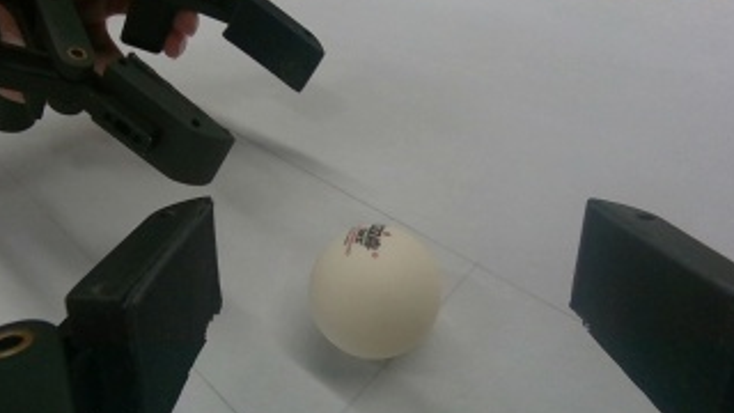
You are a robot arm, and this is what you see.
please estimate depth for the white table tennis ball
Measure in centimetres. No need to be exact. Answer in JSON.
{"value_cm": 13}
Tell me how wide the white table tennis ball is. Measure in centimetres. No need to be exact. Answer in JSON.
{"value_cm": 4}
